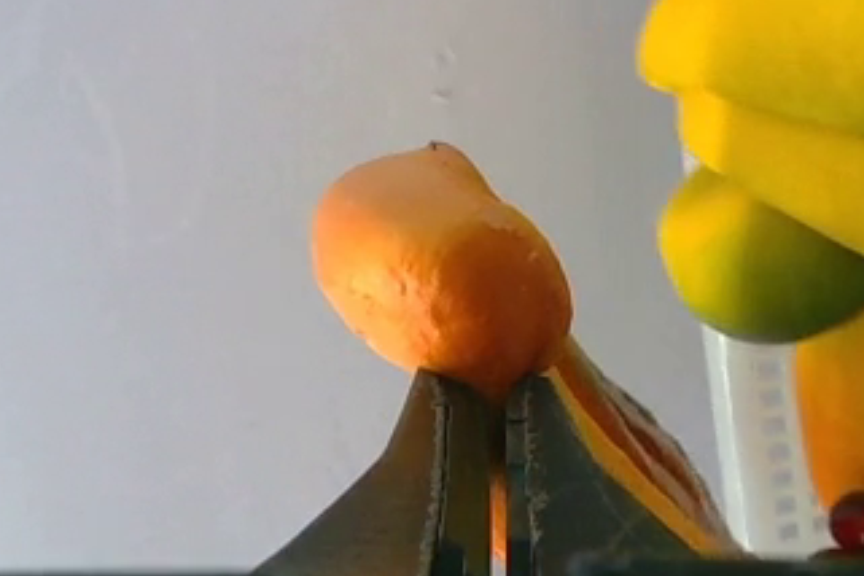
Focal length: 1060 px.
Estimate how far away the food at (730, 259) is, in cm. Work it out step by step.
Real size ≈ 6.1 cm
Endpoints: (661, 220), (838, 322)
Apparent size = √((838 − 661)² + (322 − 220)²) = 204 px
Depth = focal length × real size ÷ apparent size = 1060 × 6.1 ÷ 204 = 31.7 cm
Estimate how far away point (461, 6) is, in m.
0.402
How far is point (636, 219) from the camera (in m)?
0.451
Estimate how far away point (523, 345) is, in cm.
13.2
